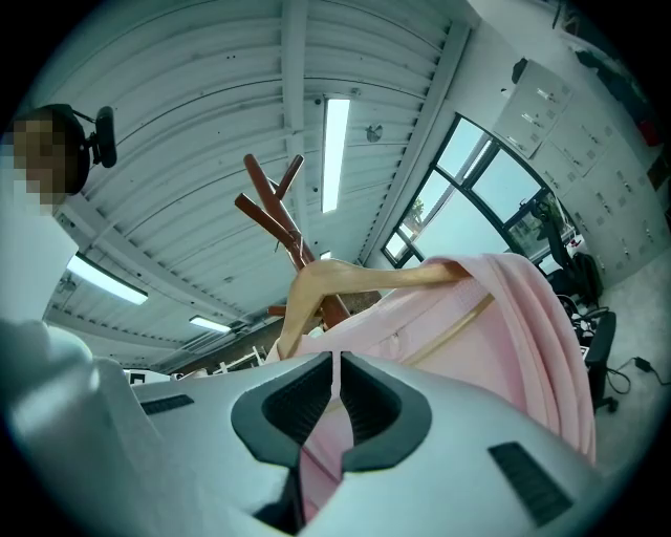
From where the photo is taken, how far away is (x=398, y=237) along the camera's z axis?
3.312 meters

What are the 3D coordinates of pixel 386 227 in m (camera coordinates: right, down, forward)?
(1.076, -0.955, 3.296)

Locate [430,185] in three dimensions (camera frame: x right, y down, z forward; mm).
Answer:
(1499, -1378, 2153)

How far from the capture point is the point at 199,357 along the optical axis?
2915 mm

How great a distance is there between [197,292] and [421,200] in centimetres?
382.9

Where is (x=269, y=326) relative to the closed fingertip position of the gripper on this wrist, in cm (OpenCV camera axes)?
(-154.1, 123.8, 333.4)

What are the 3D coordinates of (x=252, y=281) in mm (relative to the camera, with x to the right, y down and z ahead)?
(-1437, 177, 2525)

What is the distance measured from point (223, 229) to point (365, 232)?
108.01 inches

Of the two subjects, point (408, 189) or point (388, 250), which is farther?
point (388, 250)

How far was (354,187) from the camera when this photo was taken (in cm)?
208.2

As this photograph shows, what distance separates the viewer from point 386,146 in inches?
66.08

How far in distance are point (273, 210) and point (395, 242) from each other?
3.594 m

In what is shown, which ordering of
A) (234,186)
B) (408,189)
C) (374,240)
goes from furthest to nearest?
(374,240) → (408,189) → (234,186)

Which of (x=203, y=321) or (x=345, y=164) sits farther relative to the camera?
(x=203, y=321)

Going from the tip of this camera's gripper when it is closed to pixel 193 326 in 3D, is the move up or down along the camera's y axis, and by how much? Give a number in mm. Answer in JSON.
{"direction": "down", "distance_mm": 971}

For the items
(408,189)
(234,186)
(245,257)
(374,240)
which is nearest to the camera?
(234,186)

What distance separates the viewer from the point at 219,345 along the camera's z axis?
3.071 meters

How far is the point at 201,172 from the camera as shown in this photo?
35.96 inches

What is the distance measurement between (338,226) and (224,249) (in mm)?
1761

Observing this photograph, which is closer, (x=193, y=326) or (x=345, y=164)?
(x=345, y=164)

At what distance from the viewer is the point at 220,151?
0.888 metres

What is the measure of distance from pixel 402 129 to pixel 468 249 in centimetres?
200.4

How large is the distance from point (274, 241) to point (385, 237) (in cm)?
248.3

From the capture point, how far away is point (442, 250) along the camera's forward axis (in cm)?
255.0

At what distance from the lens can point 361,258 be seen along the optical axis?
4.481 meters

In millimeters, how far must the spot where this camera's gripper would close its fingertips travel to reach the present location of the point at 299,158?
280

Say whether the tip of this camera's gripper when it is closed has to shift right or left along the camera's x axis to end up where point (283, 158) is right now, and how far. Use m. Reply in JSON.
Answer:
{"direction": "left", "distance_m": 0.476}
